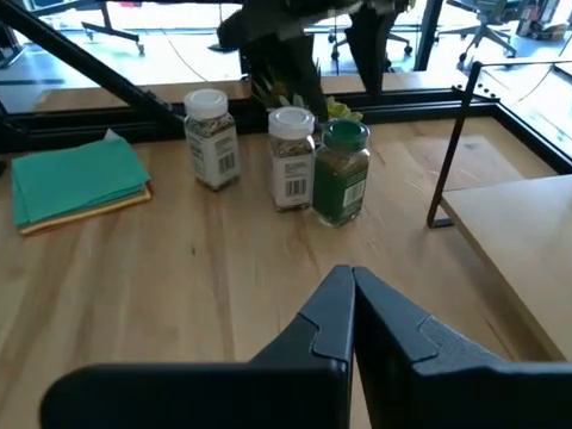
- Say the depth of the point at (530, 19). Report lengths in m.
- 3.106 metres
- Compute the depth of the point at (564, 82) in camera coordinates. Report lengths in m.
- 2.693 metres
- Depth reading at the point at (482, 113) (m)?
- 0.610 metres
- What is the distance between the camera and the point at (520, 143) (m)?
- 0.549 metres
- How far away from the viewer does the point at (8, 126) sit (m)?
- 0.508 metres
